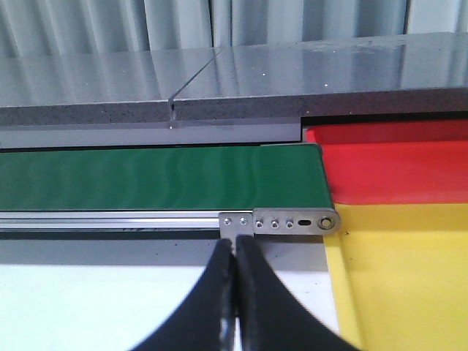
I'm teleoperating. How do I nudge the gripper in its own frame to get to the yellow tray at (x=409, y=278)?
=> right: 161 millimetres, then down: 144 millimetres, then forward: 183 millimetres
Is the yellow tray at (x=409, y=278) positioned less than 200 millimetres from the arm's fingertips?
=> no
